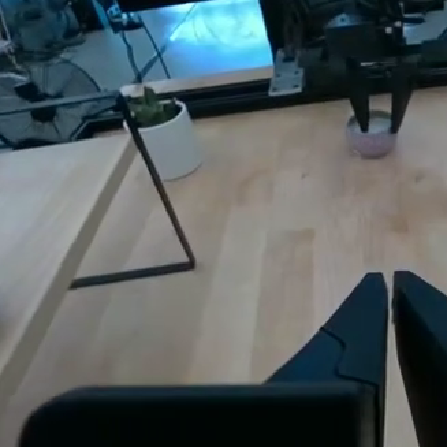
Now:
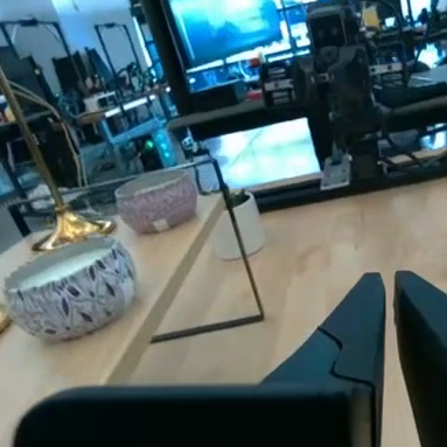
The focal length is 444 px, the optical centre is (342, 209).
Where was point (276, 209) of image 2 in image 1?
[215, 116]
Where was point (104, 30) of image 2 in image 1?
out of view
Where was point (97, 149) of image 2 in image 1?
out of view
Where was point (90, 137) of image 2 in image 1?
out of view
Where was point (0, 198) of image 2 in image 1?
out of view
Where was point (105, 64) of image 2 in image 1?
out of view
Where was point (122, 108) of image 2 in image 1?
out of view
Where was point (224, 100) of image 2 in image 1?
out of view
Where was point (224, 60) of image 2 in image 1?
out of view
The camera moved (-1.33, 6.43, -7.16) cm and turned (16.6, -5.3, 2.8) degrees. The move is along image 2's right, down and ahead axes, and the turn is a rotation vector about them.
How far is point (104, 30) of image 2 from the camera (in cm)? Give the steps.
Same point in image 1: out of view, so can't triangulate
Depth by eye ≈ 456.2 cm
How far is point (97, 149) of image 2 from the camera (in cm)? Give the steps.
Same point in image 1: out of view, so can't triangulate
Depth by eye ≈ 447.5 cm
